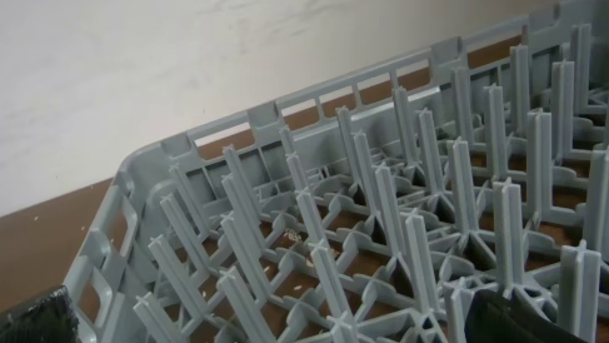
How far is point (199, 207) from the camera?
1.283ft

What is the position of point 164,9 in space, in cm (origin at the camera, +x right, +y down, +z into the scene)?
(-18.8, -21.8, 52.4)

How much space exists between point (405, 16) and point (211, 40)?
0.28 metres

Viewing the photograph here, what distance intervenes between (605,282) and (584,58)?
0.23 m

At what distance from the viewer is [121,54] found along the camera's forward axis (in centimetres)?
54.2

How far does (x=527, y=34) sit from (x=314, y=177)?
25.5 cm

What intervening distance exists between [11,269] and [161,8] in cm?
39.1

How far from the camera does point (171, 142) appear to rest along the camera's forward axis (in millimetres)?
410

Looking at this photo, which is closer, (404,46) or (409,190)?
(409,190)

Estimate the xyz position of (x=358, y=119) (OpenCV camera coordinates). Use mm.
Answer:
(54, -54, 425)

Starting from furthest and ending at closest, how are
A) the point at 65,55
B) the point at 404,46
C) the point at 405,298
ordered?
the point at 404,46 → the point at 65,55 → the point at 405,298

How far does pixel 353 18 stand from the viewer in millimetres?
576

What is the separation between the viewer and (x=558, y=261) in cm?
27.7

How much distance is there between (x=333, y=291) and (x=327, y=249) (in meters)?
0.03

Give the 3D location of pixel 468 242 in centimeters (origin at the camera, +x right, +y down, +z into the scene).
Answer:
(11.7, 5.1, 30.5)

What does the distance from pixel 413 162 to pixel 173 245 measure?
253mm

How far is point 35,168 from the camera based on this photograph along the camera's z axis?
0.60 m

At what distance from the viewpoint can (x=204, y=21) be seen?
541 mm

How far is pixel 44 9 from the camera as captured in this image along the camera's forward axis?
496 millimetres

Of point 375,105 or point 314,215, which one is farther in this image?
point 375,105

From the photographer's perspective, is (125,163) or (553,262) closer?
(553,262)

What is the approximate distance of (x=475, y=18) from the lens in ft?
2.00

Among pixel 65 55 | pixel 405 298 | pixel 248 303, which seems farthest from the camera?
pixel 65 55
